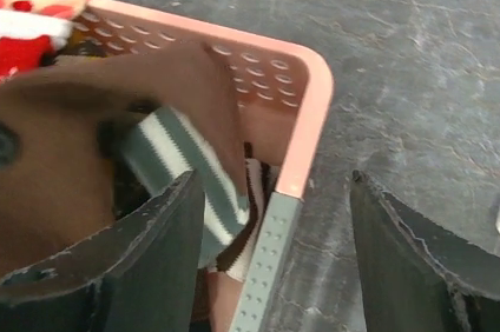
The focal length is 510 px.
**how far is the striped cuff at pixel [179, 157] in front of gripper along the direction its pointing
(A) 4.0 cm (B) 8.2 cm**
(A) 4.0 cm

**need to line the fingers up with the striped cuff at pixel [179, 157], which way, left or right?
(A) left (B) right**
(A) left

